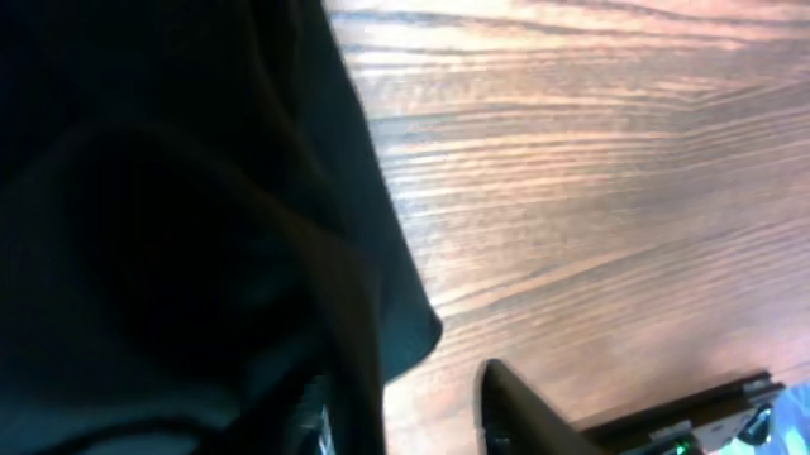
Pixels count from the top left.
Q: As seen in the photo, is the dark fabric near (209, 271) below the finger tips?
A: No.
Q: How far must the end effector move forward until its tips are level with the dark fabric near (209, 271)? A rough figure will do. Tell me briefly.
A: Still 0.06 meters.
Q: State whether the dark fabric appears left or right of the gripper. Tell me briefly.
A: Left!
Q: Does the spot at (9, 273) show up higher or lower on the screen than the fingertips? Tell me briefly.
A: In the image, the spot at (9, 273) appears higher than the fingertips.
